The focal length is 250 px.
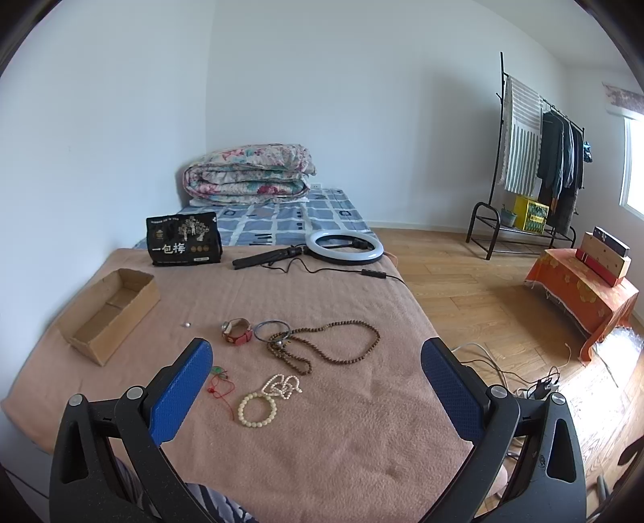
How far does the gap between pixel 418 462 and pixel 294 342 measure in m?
0.298

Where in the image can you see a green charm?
(216,370)

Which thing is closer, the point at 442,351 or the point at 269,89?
the point at 442,351

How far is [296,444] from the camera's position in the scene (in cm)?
26.7

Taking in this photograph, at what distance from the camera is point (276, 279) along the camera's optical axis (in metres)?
0.629

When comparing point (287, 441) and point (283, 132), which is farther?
point (283, 132)

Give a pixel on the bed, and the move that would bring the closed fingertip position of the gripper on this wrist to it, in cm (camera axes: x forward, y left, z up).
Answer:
[322,435], offset (15.2, -0.8, -19.3)

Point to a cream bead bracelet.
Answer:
(258, 409)

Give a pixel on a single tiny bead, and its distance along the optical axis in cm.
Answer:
(186,324), 45.2 cm

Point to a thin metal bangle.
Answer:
(272,330)

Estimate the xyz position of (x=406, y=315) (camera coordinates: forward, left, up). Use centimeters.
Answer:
(51.5, -19.9, -10.7)

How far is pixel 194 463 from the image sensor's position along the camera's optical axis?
0.220m

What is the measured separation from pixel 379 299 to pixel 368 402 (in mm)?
278

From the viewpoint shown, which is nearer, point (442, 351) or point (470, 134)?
point (442, 351)

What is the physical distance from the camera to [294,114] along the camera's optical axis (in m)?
1.476

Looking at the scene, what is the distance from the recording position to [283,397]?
0.333 metres

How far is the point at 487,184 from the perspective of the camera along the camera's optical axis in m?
1.755

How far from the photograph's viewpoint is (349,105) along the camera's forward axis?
57.60 inches

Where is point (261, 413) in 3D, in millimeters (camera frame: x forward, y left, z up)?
(308, 79, -212)

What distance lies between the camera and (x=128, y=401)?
0.056 m

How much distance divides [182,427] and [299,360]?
227 millimetres

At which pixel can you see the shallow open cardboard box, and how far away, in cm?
(109, 314), 43.6 cm

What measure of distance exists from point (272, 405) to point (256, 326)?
0.184 meters
